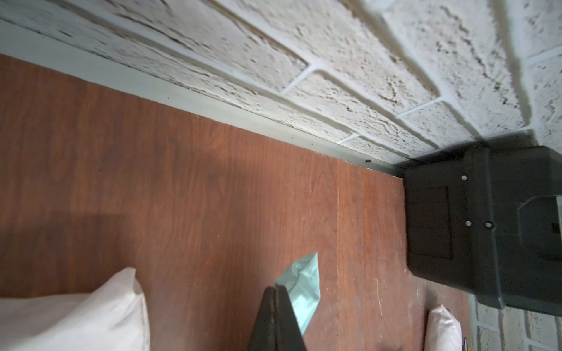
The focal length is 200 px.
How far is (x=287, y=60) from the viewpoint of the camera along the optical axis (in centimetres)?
14.3

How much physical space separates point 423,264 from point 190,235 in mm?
369

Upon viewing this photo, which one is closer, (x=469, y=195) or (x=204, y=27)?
(x=204, y=27)

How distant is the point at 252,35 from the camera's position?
124 millimetres

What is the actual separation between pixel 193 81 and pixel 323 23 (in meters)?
0.107

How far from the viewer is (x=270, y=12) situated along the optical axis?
10.9 centimetres

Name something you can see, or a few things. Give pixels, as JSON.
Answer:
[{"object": "mint sleeve", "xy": [301, 282]}]

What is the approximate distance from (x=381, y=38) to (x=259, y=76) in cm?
8.8

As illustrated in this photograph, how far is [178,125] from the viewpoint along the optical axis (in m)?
0.156

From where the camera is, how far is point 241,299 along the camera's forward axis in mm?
171

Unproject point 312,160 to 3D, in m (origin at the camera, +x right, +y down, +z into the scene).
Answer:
(0.043, -0.022, 0.237)

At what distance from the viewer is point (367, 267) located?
28.3 centimetres

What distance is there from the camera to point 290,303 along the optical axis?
80mm

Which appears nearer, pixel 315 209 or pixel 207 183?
pixel 207 183

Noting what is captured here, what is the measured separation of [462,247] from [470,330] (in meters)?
0.517

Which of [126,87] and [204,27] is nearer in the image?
[204,27]

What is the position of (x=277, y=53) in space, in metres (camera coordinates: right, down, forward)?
(0.001, -0.083, 0.137)

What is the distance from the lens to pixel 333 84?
0.168m
